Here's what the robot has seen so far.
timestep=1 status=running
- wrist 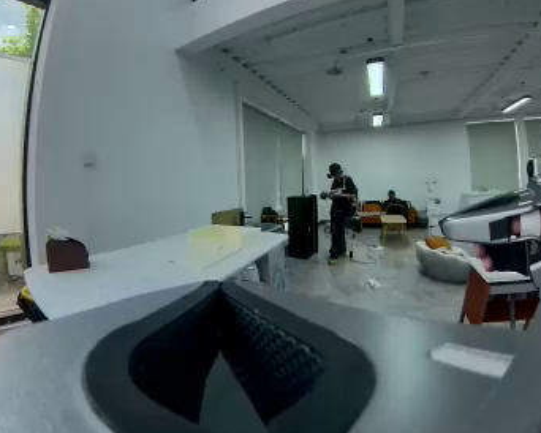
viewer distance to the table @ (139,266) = 0.83 meters
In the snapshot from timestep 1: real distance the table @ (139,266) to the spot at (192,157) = 1.57 meters
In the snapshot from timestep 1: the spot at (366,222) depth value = 6.25 meters
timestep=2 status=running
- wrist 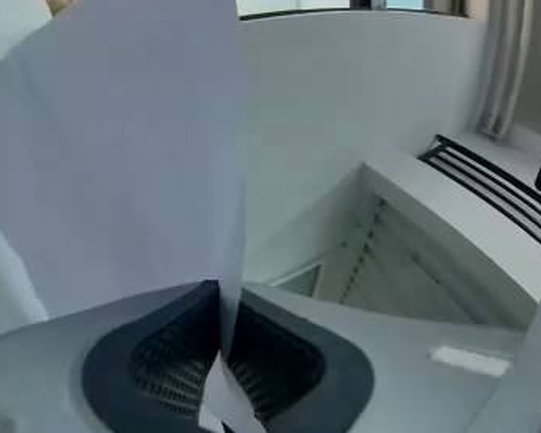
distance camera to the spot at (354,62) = 1.29 meters
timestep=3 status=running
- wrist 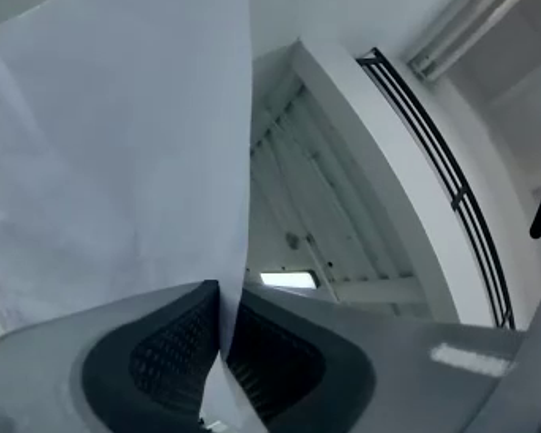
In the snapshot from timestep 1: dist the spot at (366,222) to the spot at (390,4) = 5.27 meters
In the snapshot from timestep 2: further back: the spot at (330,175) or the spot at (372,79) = the spot at (330,175)
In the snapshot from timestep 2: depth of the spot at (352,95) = 1.44 meters
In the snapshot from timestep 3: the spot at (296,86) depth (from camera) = 1.81 meters
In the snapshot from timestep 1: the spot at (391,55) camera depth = 2.53 meters
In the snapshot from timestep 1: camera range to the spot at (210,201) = 2.47 meters
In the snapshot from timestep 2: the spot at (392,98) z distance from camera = 1.66 meters
